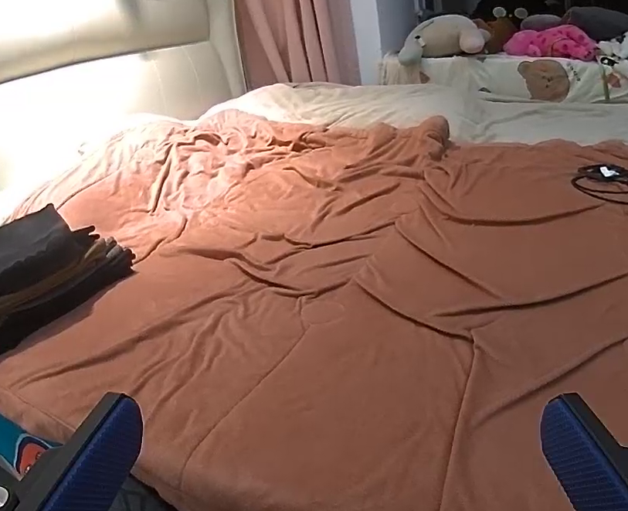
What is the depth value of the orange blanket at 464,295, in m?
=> 0.422 m.
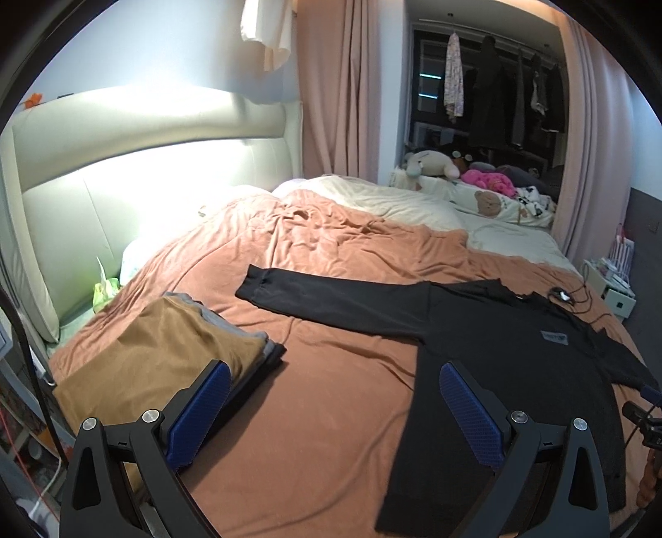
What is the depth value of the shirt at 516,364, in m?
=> 0.408 m.
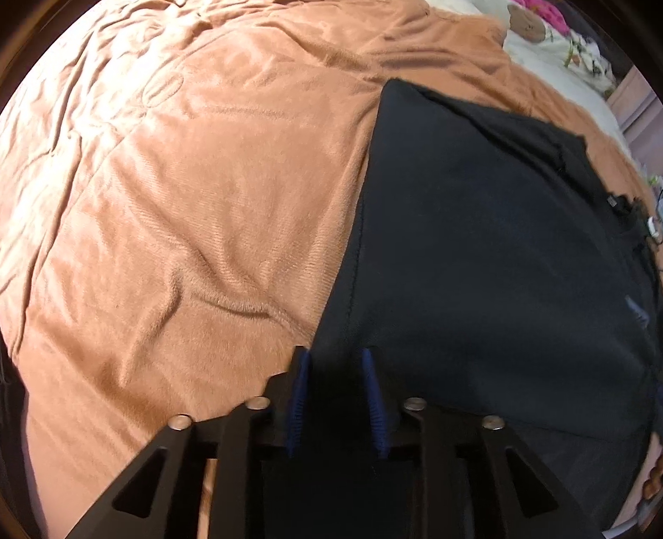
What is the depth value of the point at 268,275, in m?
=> 0.137 m.
